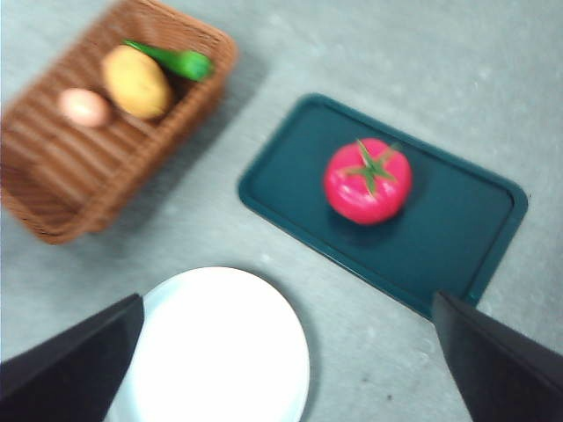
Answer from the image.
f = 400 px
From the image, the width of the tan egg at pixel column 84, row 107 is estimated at 40 millimetres.
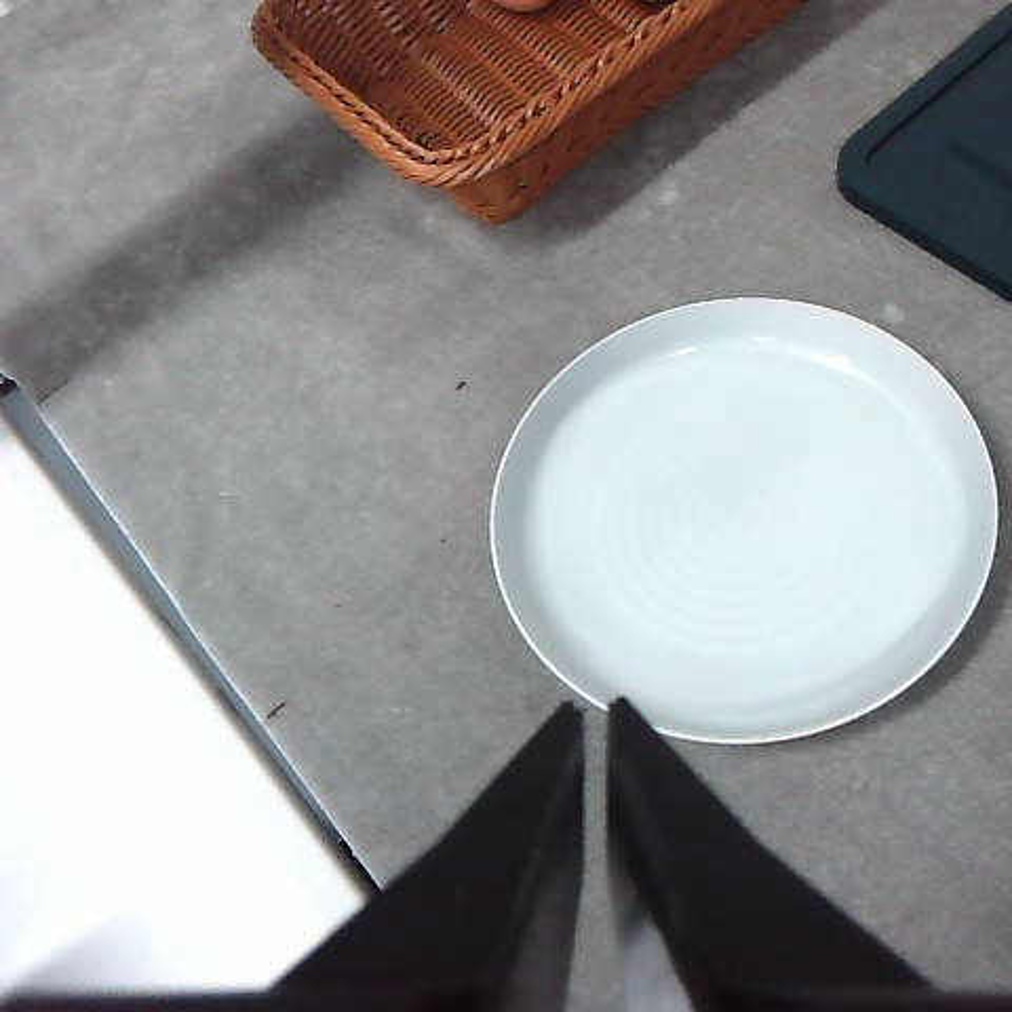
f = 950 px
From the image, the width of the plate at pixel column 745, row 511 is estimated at 184 millimetres.
